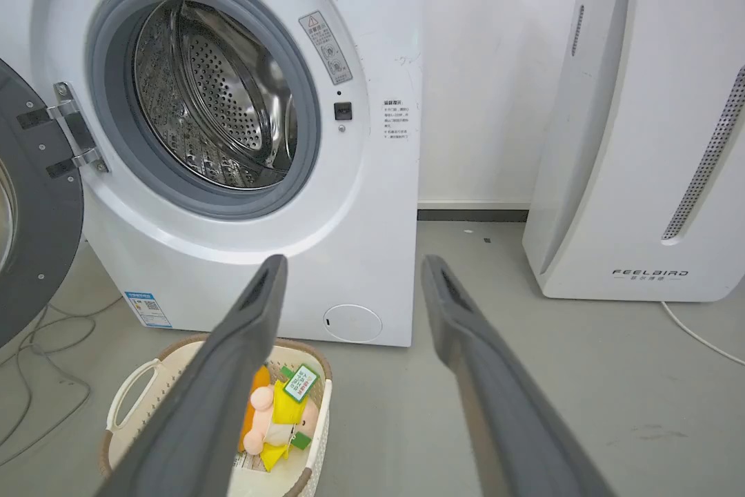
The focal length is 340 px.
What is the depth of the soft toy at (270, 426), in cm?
51.0
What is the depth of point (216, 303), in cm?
68.5
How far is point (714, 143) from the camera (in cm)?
50.0
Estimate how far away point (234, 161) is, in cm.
83.3
